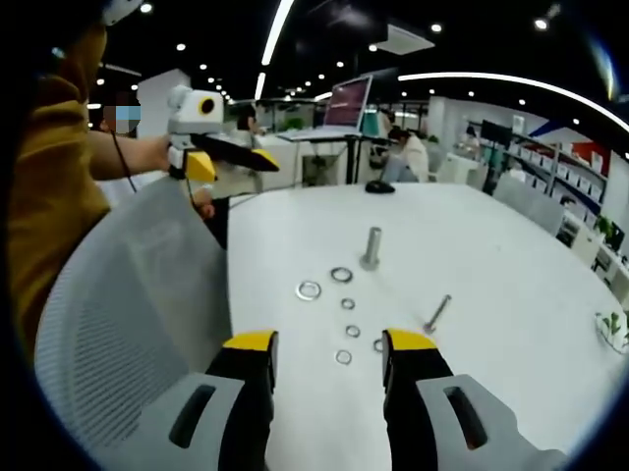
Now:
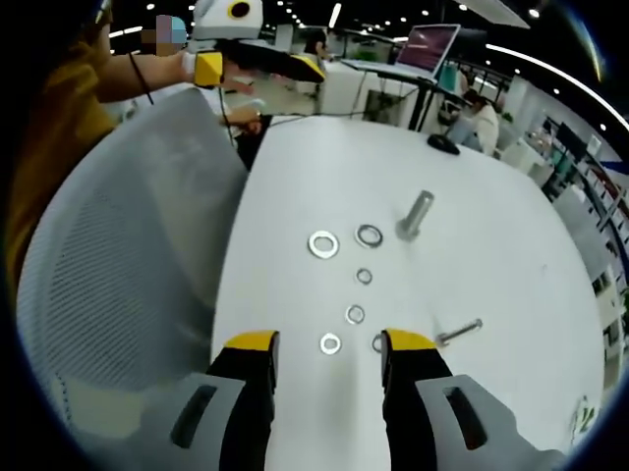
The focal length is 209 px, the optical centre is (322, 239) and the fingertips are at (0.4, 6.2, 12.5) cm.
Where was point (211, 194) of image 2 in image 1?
[195, 273]
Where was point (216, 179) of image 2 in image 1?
[196, 259]
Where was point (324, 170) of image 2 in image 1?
[289, 236]
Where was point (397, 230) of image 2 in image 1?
[361, 264]
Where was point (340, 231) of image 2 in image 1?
[317, 277]
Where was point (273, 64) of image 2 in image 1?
[237, 157]
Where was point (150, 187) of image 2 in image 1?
[143, 270]
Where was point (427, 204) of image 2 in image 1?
[377, 236]
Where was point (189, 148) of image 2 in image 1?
[175, 231]
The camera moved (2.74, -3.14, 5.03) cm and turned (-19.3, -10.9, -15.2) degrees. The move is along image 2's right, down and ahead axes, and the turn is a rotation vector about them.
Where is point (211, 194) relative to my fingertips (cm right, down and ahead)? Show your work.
Match in image 1: (195, 273)
Lens distortion: too large to triangulate
Estimated depth ≈ 24.7 cm
Right of the camera ≈ -14.8 cm
Down from the camera ≈ -6.1 cm
From the fingertips = (right, down, depth) - fingertips = (-14.8, -6.1, 24.7) - (0.4, 6.2, 12.5) = (-15.2, -12.3, 12.2) cm
Between the fingers? no
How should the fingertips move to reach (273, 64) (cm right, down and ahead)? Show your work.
Match in image 1: (237, 157)
Lens distortion: too large to triangulate
Estimated depth ≈ 15.4 cm
Right of the camera ≈ -5.0 cm
Down from the camera ≈ -18.2 cm
From the fingertips = (right, down, depth) - fingertips = (-5.0, -18.2, 15.4) - (0.4, 6.2, 12.5) = (-5.4, -24.4, 2.9) cm
Between the fingers? no
